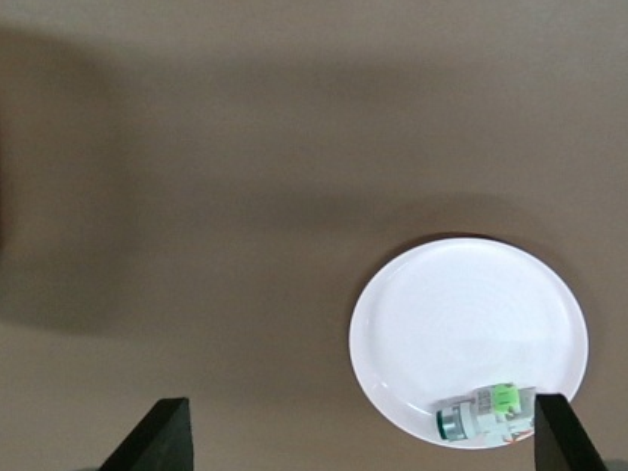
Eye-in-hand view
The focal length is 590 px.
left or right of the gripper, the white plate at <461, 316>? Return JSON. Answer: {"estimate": "right"}
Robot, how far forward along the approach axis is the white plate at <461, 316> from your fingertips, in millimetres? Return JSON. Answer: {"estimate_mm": 292}
